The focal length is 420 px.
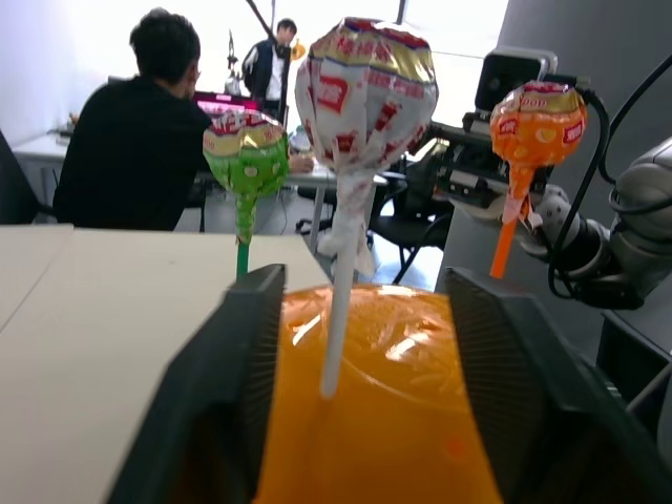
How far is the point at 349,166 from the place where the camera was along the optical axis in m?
0.127

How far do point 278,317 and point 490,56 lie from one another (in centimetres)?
30.0

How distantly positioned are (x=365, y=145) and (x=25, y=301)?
0.542 meters

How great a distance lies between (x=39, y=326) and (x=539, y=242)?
1.764 ft

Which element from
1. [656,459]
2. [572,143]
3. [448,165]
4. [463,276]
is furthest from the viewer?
[448,165]

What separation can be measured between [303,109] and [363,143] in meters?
0.022

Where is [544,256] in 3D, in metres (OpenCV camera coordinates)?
(0.206, 0.002, 0.406)

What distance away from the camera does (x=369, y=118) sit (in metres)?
0.122

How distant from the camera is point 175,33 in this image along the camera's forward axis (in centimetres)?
106.5

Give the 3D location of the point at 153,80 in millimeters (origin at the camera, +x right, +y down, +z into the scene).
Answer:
(-489, -471, 1111)

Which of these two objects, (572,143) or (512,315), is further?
(572,143)

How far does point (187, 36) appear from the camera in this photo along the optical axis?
3.564ft

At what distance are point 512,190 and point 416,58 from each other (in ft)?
0.497

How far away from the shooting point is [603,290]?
407mm

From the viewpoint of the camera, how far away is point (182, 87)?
1162 mm

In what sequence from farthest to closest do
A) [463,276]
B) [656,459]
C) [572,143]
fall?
[572,143] → [463,276] → [656,459]

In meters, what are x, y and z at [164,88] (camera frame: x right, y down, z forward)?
(-0.461, -0.449, 1.112)

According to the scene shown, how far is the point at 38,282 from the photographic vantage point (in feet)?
1.769

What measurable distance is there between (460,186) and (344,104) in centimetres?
22.0

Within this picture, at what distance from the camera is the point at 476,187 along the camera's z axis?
317 mm

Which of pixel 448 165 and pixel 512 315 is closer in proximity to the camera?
pixel 512 315

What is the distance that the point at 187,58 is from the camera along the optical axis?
3.636ft
